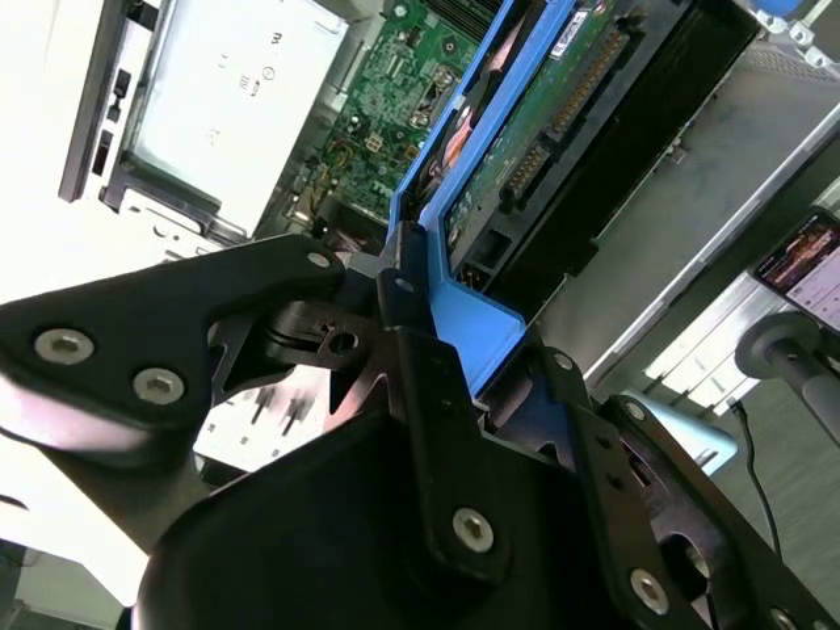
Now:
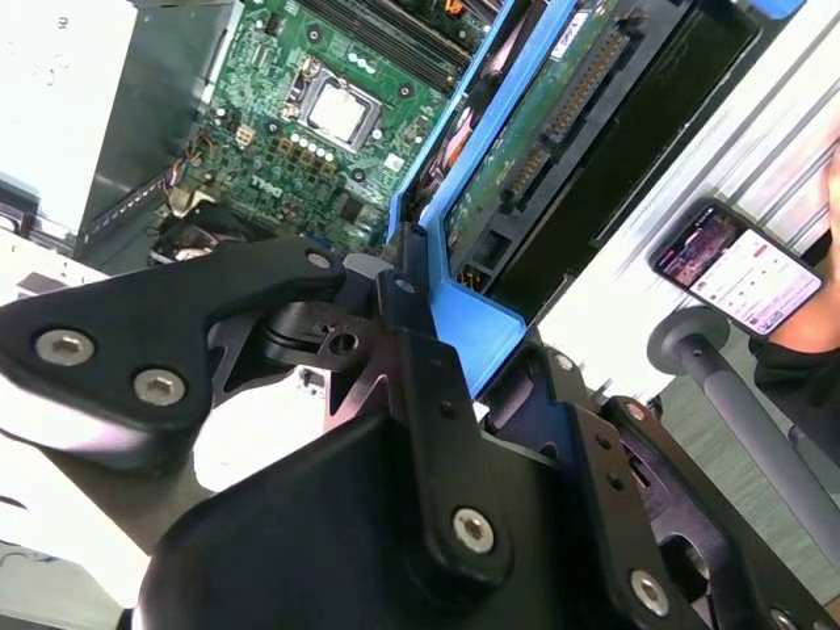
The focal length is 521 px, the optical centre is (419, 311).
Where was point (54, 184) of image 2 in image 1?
[238, 189]
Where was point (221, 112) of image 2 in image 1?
[355, 120]
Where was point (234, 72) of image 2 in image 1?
[368, 82]
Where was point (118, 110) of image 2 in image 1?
[306, 119]
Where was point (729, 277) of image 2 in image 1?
[826, 283]
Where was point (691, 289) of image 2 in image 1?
[787, 294]
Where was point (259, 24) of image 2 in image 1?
[401, 36]
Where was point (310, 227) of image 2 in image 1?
hidden
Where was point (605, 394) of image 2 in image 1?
[690, 397]
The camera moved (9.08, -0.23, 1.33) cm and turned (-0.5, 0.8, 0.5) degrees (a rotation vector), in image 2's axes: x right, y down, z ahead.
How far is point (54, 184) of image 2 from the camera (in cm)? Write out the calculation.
Match in image 1: (238, 189)
Lens distortion: small
With the camera's turn undone = (238, 189) rotated by (0.5, -0.8, -0.5) degrees = (228, 185)
Parallax in x = 228 - 54 = 174 px
Pixels from centre = 228 - 419 = -191 px
Depth = (focal length · move right - pixels from centre · move ahead) / parallax = (521 · 9.08 - (-191) · 1.33) / 174 = (4730.68 - (-254.03)) / 174 = 4984.71 / 174 = 28.6 cm
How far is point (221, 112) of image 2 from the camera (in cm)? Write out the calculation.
Match in image 1: (355, 120)
Lens distortion: small
With the camera's turn undone = (355, 120) rotated by (0.5, -0.8, -0.5) degrees = (346, 115)
Parallax in x = 346 - 221 = 125 px
Pixels from centre = 346 - 419 = -73 px
Depth = (focal length · move right - pixels from centre · move ahead) / parallax = (521 · 9.08 - (-73) · 1.33) / 125 = (4730.68 - (-97.09)) / 125 = 4827.77 / 125 = 38.6 cm
